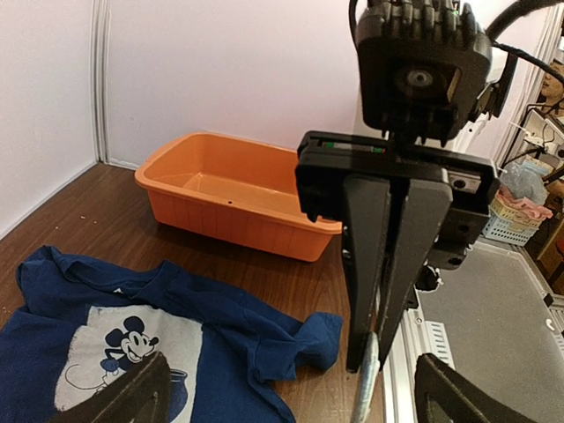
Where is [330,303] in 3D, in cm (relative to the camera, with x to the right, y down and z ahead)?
(6.5, 13.2, 45.4)

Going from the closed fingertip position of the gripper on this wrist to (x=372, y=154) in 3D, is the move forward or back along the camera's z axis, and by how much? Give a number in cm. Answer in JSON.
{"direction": "forward", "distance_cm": 3.5}

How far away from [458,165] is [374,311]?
7.8 cm

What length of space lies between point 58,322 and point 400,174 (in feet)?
1.361

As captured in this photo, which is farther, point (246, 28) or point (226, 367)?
point (246, 28)

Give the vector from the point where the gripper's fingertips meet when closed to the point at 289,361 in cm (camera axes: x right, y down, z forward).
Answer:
(-0.2, 9.8, 19.9)

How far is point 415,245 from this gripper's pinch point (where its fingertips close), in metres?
0.066

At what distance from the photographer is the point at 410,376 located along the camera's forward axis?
35.9 cm

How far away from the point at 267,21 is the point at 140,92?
13.98 inches

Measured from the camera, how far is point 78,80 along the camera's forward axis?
0.541m

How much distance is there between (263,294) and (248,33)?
0.524 m

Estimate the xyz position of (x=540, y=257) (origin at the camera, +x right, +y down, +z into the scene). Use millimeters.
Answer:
(2446, 365, 2167)

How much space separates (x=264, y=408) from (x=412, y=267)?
0.283m

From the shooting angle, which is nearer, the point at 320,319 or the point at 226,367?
the point at 226,367

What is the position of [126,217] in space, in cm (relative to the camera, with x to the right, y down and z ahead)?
(-32.0, -0.6, 52.2)

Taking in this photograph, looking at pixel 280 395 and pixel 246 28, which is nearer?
pixel 280 395

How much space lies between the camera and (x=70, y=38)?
455 mm

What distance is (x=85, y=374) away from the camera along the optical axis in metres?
0.266

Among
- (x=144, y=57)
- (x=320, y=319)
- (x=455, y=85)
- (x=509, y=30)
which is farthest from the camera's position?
(x=144, y=57)

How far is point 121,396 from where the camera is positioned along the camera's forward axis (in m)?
0.062

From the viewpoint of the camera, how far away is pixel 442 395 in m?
0.070

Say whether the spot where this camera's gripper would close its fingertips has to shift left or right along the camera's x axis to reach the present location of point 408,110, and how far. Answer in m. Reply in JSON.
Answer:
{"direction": "right", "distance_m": 0.037}

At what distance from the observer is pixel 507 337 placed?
43.5 centimetres

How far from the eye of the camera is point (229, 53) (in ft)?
1.877

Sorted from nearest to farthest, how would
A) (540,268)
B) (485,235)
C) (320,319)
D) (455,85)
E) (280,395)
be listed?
(455,85) → (280,395) → (320,319) → (485,235) → (540,268)

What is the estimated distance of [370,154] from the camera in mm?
129

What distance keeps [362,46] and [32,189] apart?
71.8cm
